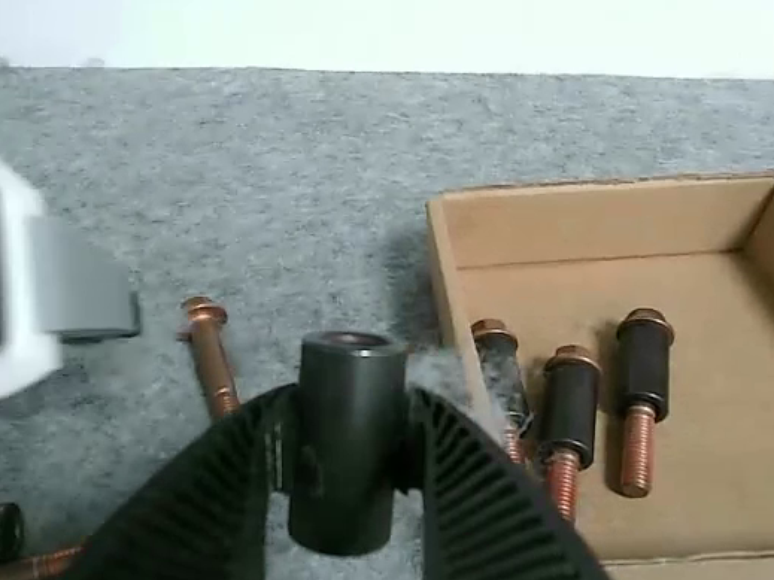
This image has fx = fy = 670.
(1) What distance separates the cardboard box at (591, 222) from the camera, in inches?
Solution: 11.2 inches.
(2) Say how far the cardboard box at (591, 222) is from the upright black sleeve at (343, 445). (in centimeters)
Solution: About 19.8 centimeters, straight-line.
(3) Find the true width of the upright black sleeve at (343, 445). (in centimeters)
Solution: 1.9 centimeters wide.
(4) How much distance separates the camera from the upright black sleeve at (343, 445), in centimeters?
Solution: 11.7 centimeters or so.
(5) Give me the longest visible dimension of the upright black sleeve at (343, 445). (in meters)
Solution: About 0.039 meters.
